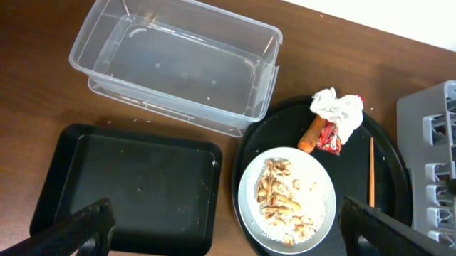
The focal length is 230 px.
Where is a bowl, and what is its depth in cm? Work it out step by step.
Position in the image: (304, 163)
Edge pixels: (238, 200), (335, 200)
Span in the image = 335 - 238 = 97 px
Real span ≈ 18.8 cm
Depth = focal length × real span / span in the image = 230 × 18.8 / 97 = 44.6 cm
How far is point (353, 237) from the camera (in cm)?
8.6
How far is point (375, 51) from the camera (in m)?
0.574
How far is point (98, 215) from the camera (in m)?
0.084
